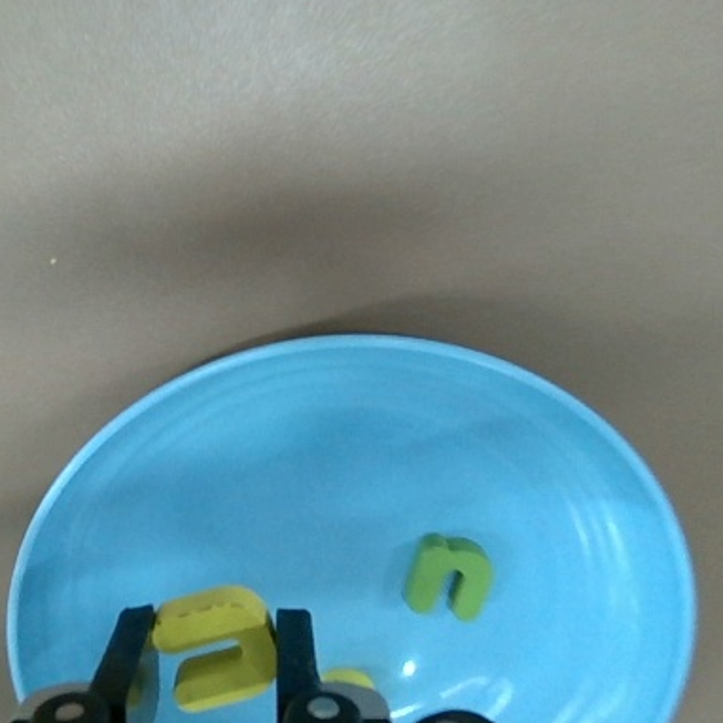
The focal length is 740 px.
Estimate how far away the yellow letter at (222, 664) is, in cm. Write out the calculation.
Real span ≈ 2.4 cm
Edge pixels: (198, 593), (235, 703)
Span in pixels = sqrt((235 - 198)^2 + (703 - 593)^2) = 116 px
Distance = focal length * real span / span in pixels = 740 * 2.4 / 116 = 15.3 cm
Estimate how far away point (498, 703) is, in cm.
23.3
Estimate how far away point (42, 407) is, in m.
0.210
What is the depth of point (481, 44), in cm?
18.0
